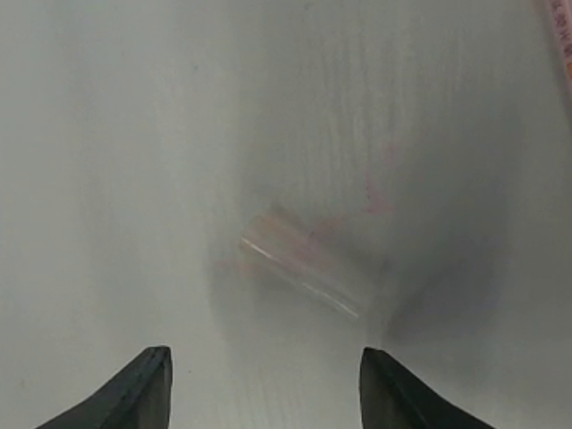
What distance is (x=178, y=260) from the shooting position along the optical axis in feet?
0.565

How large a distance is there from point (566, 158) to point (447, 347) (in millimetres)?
49

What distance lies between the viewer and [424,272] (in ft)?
0.458

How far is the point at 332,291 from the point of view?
152mm

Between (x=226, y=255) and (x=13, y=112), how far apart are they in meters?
0.074

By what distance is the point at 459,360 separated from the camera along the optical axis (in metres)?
0.143

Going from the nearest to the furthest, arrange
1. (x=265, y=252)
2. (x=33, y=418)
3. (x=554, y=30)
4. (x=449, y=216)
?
(x=554, y=30) → (x=449, y=216) → (x=265, y=252) → (x=33, y=418)

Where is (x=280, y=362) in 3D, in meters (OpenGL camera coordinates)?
(-0.002, -0.039, -0.168)

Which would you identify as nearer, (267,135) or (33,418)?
(267,135)

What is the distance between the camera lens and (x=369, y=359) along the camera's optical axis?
0.462 ft

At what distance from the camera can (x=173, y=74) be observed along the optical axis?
0.500 feet

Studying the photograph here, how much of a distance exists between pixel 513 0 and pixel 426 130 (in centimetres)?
2.7

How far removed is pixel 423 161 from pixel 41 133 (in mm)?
107

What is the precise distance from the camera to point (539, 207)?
4.88 inches

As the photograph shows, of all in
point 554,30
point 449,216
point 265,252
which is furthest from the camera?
point 265,252

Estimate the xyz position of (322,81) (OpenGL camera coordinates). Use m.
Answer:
(0.007, 0.027, -0.136)

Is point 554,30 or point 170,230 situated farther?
point 170,230

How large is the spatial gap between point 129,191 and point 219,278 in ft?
0.110

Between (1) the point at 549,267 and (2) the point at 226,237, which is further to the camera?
(2) the point at 226,237

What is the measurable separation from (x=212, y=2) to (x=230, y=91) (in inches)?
0.73

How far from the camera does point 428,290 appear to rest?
141mm

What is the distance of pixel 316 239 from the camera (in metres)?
0.149

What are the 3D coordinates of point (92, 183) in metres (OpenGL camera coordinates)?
(-0.053, 0.008, -0.177)
